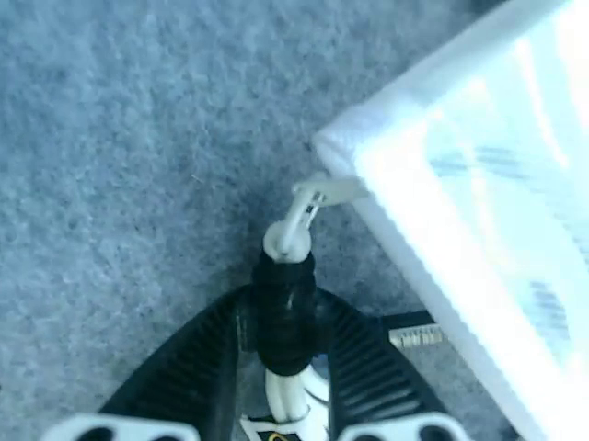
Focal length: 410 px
- Given 5 centimetres, is the spot at (28, 117) nearer the camera than that? (Y/N)
- N
- Given 20 centimetres, is the spot at (264, 291) nearer the camera than that? (Y/N)
- Y
- Given 6 centimetres, is the spot at (69, 164) nearer the camera than that? (Y/N)
- N
- Given 5 centimetres, is the spot at (390, 77) nearer the camera than that? (Y/N)
- N
- Given 20 centimetres, is the spot at (242, 85) nearer the camera than that? (Y/N)
- Y
- Given 10 centimetres, is the spot at (345, 237) nearer the camera than that? (Y/N)
- N
- Let me know whether the spot at (259, 139) is farther from the camera than 21 centimetres. (Y/N)
- N
